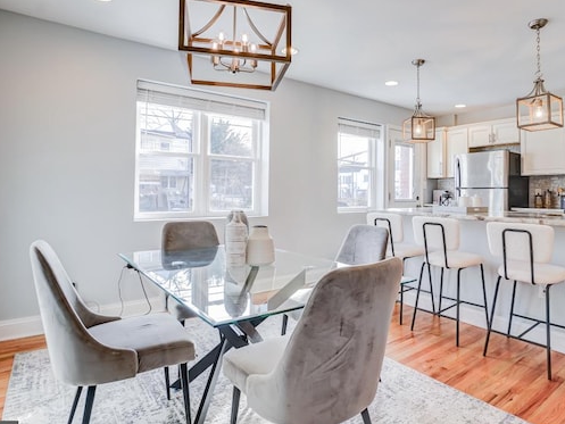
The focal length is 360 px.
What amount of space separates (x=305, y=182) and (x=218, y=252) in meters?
2.00

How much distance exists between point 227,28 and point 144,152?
1.36 meters

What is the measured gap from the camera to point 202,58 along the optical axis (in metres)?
3.55

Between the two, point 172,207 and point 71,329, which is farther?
point 172,207

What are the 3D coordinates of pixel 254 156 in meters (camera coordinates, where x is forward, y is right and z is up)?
(4.11, -0.31, 0.64)

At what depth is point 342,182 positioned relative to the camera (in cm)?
491

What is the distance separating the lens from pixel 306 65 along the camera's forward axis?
3.73m

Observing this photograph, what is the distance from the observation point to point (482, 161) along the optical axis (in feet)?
16.1

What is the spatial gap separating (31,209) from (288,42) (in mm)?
2507

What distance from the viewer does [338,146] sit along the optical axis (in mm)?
4695

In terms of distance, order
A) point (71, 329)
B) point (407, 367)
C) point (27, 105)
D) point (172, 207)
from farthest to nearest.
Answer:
point (172, 207), point (27, 105), point (407, 367), point (71, 329)

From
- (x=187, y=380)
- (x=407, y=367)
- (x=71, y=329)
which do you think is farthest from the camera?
(x=407, y=367)

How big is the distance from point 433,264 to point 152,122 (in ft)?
9.32

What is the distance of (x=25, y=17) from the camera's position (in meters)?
2.86

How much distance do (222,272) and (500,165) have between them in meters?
4.35

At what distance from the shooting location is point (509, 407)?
1883mm

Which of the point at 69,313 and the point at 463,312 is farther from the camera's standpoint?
the point at 463,312

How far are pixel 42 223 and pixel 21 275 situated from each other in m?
0.43

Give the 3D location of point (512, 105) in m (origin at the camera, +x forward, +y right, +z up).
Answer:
(5.03, 3.36, 1.56)

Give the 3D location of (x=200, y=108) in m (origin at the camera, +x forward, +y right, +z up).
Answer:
(3.67, -0.82, 1.05)

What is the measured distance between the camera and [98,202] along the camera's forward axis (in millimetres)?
3158

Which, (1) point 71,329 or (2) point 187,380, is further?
(2) point 187,380

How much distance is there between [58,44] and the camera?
2977 mm
